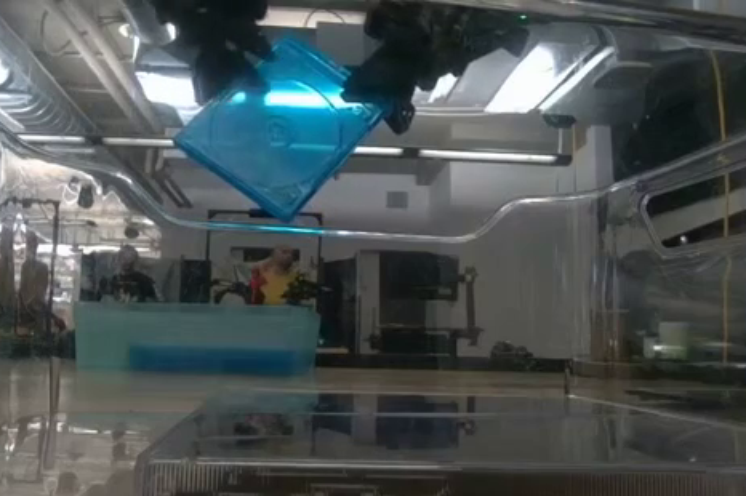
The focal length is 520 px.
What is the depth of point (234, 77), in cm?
54.1
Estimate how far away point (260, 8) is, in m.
0.578
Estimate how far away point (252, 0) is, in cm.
56.5
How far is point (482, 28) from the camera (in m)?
0.541
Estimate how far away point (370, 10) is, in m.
0.560
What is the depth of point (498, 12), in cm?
54.7
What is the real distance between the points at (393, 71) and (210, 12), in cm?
18.1
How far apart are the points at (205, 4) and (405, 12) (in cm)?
20.4
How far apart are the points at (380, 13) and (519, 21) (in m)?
0.146
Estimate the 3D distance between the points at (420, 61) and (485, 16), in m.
0.109
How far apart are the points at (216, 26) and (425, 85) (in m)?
0.223
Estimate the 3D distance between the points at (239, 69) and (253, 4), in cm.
8.4
